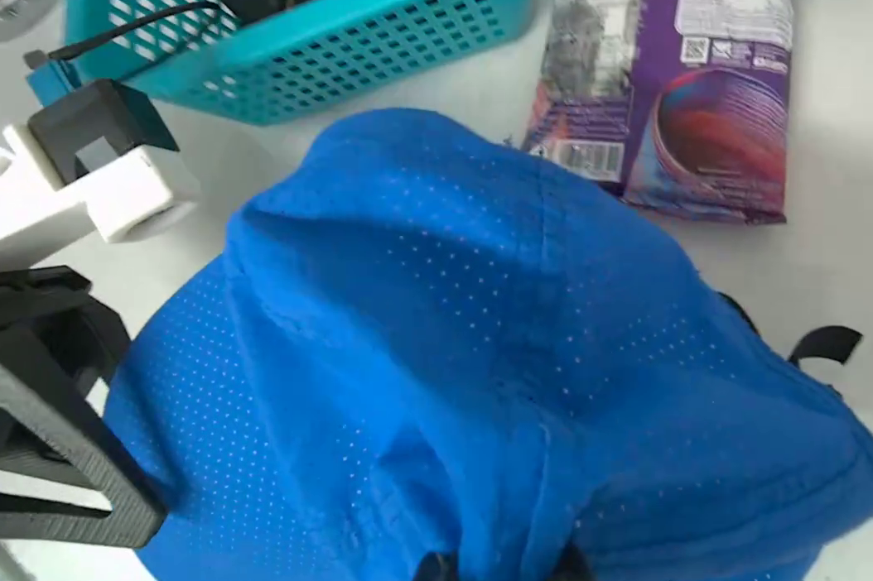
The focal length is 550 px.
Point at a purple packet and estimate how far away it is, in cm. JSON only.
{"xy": [666, 69], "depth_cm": 27.3}
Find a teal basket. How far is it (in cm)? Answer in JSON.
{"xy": [378, 40], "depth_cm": 29.3}
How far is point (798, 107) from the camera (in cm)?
27.7
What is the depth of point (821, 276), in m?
0.257
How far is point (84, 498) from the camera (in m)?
0.197
